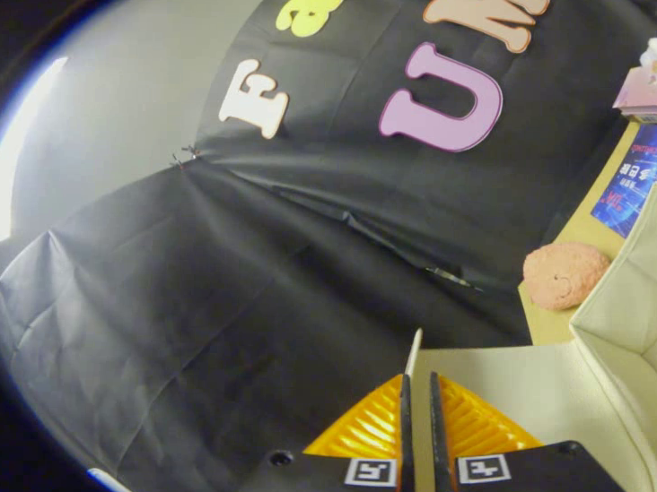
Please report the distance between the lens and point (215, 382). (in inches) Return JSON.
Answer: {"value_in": 21.3}
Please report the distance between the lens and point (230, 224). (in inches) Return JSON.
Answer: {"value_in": 34.6}
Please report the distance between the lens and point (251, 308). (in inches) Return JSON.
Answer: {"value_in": 26.9}
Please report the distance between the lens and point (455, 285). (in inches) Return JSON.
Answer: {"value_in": 31.0}
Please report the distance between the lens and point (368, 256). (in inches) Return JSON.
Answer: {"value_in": 32.9}
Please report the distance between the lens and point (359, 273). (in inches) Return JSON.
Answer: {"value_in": 31.6}
